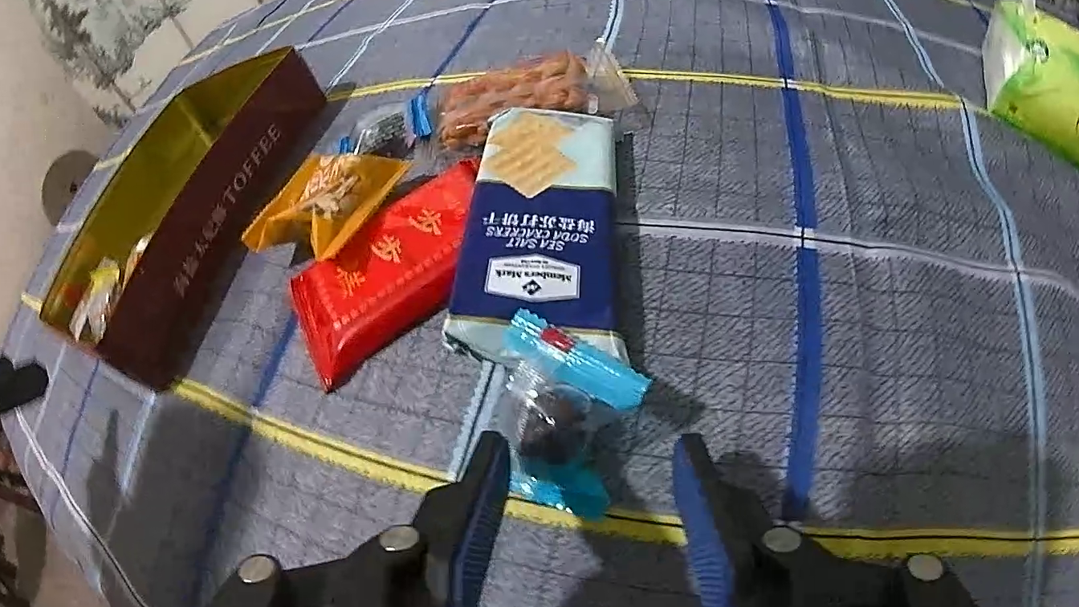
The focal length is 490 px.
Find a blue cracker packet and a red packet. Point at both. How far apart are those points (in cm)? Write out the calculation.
Blue cracker packet: at (538, 246), depth ≈ 16.3 cm
Red packet: at (390, 278), depth ≈ 18.1 cm
Offset in the image plane ≈ 6.1 cm
Depth offset = 18.1 − 16.3 = 1.8 cm
Total distance = √(offset in the image plane² + depth offset²) = √(6.1² + 1.8²) = 6.4 cm
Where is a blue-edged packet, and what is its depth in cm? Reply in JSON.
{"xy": [564, 390], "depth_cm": 13.1}
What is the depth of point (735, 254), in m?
0.178
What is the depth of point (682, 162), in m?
0.205
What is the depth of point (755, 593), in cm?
6.7
